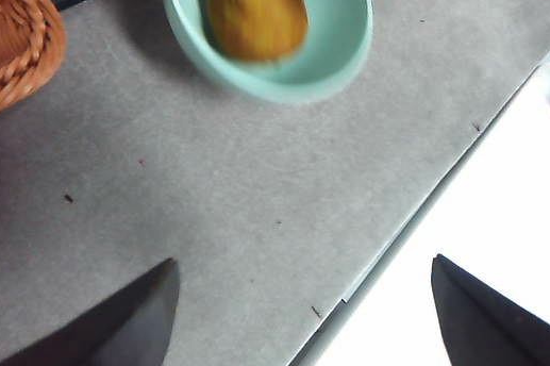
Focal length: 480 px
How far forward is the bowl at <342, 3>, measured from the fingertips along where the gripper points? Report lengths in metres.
It's 0.240 metres.

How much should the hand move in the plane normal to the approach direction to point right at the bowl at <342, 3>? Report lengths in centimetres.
It's 2.3 centimetres right and 5.2 centimetres up.

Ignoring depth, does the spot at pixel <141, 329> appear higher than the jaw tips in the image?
No.

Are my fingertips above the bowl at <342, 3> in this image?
No.

